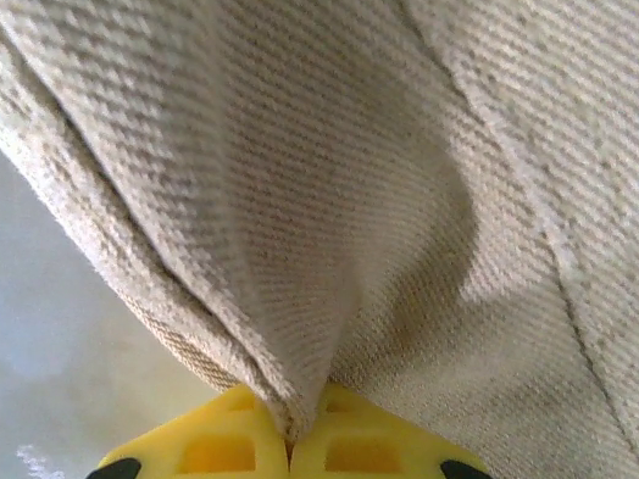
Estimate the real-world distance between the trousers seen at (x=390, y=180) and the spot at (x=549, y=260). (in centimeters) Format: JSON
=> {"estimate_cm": 3.3}
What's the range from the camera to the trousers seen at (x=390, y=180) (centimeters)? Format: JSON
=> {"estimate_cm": 8.3}
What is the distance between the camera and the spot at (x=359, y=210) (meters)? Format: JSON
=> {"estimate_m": 0.083}
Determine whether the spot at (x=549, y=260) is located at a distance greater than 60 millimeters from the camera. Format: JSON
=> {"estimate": true}
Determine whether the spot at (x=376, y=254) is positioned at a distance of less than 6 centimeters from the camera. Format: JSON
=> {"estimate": false}
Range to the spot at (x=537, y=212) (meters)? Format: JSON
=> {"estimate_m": 0.086}
